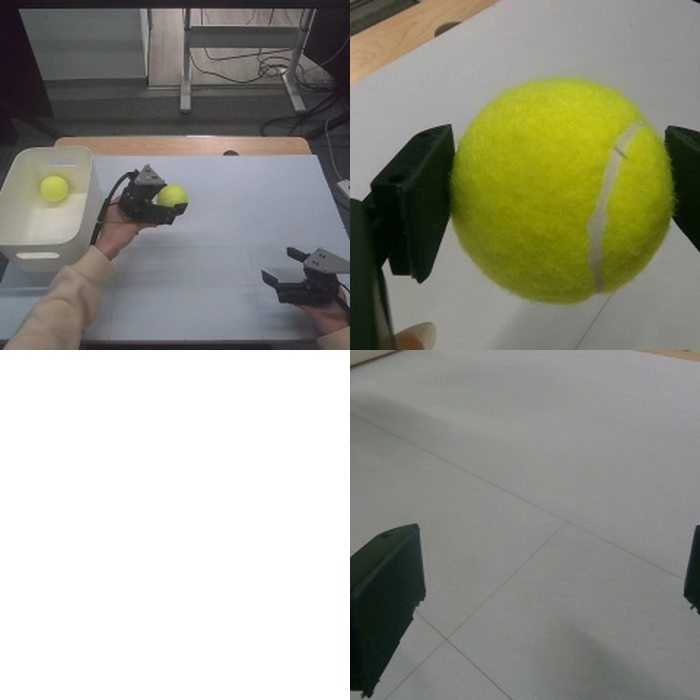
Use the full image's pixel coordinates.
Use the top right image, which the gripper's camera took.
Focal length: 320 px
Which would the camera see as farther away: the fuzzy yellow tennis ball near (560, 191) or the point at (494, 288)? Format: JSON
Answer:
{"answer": "point at (494, 288)"}
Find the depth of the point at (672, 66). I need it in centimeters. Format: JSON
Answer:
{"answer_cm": 34.8}
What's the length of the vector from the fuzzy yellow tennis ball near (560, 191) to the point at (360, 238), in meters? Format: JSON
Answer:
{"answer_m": 0.046}
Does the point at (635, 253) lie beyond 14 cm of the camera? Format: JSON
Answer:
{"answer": false}
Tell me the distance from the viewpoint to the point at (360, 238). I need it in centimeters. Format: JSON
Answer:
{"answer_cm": 6.6}
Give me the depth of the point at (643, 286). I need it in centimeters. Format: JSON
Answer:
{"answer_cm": 21.0}
